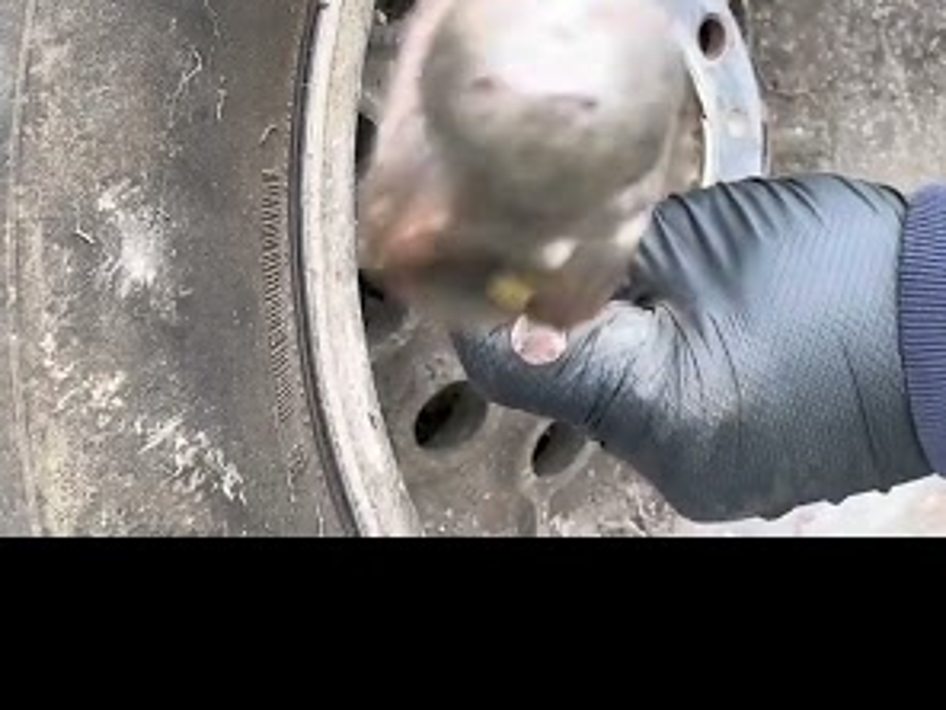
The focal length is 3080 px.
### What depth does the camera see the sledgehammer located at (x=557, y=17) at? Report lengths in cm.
Measured from the camera, the sledgehammer located at (x=557, y=17) is 80.0 cm away.

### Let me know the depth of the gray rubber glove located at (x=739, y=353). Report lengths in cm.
The gray rubber glove located at (x=739, y=353) appears at a camera distance of 114.9 cm.

